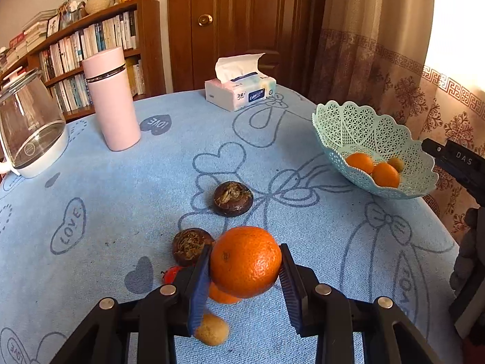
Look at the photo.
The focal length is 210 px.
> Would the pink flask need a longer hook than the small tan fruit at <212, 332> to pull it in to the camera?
yes
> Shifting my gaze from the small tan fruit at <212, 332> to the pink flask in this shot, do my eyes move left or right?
left
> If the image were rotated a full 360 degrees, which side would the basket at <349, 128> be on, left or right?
right
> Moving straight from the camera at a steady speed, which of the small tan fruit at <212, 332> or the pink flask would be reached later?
the pink flask
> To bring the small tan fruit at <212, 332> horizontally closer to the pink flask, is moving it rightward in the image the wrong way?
yes
